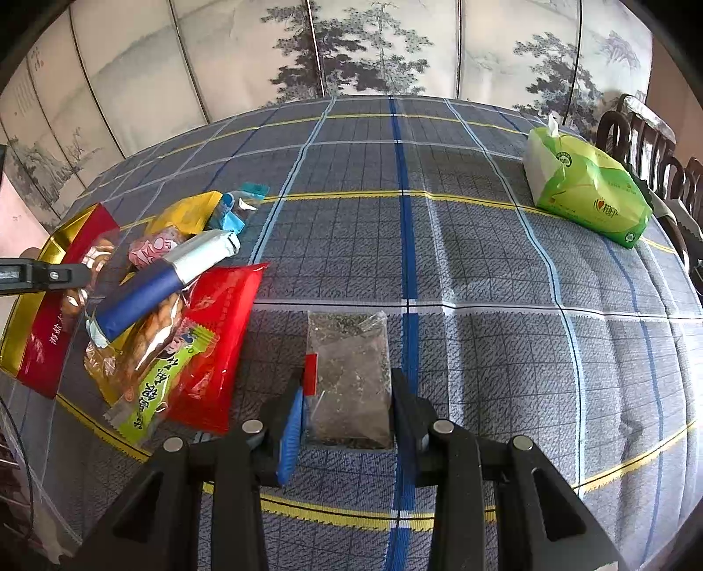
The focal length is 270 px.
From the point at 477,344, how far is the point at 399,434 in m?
0.071

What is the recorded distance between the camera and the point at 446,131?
27.7 cm

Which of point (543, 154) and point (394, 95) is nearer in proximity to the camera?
point (543, 154)

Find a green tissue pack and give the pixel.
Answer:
(589, 189)

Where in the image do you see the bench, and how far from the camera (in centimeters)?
(483,264), 15.7 centimeters

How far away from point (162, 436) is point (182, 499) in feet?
0.331

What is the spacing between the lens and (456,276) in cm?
15.4

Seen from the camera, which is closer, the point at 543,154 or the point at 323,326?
the point at 323,326

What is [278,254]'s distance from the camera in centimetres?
17.9

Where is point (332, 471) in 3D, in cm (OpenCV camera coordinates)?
(-0.6, 7.6, 10.5)

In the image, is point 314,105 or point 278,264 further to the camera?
point 314,105

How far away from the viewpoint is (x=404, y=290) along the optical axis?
0.499 feet

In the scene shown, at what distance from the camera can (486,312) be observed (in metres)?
0.138

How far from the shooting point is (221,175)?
264 millimetres

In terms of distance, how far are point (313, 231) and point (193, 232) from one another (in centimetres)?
10.0

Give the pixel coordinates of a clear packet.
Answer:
(352, 378)

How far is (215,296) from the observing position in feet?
0.486

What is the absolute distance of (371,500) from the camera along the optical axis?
0.095 m

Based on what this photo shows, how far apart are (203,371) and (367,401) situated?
87 mm

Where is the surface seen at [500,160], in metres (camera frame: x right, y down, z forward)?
(0.172, -0.160, 0.234)
